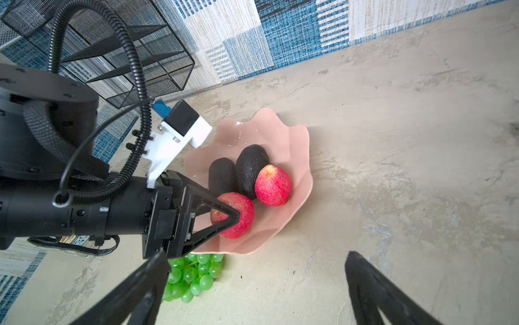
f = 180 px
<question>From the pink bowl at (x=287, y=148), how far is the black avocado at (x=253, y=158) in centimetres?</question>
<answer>Roughly 6.3cm.</answer>
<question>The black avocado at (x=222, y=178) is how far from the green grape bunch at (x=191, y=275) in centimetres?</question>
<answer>Roughly 13.9cm.</answer>
